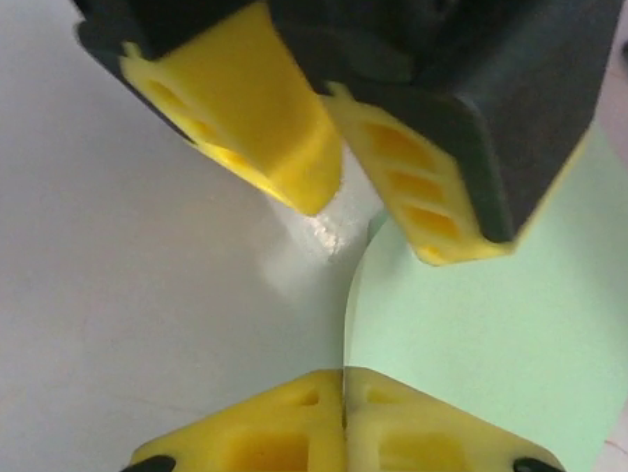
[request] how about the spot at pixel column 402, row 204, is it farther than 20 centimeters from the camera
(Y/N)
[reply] N
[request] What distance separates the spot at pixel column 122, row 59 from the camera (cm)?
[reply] I'd estimate 10.4 centimeters.
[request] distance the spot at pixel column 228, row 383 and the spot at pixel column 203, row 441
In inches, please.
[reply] Looks like 2.9 inches.
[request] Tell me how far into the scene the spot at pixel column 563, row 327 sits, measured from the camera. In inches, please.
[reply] Maybe 7.0 inches.
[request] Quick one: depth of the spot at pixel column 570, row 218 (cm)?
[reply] The camera is 19.7 centimeters from the spot at pixel column 570, row 218.
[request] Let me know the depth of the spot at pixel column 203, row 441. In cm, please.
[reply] 7.0 centimeters, roughly.
